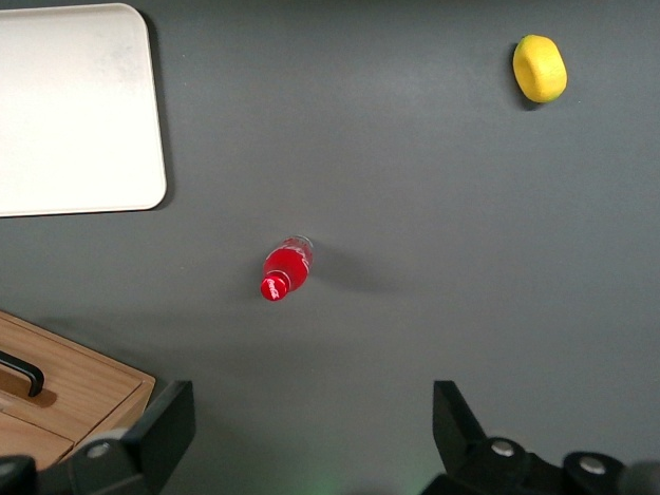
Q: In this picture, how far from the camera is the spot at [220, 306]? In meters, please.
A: 0.619 m
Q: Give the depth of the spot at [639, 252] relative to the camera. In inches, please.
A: 23.0 in
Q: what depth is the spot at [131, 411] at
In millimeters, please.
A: 568 mm
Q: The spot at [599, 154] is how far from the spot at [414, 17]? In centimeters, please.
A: 32.0 cm
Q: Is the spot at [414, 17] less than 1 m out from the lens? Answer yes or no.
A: yes
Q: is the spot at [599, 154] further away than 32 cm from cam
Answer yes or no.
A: yes
